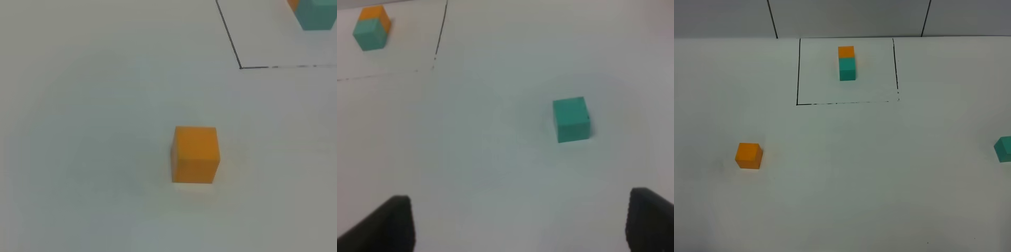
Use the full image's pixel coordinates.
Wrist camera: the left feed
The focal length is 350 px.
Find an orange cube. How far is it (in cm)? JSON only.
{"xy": [195, 153], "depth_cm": 35.3}
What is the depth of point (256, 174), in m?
0.39
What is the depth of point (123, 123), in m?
0.43
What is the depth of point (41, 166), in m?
0.40
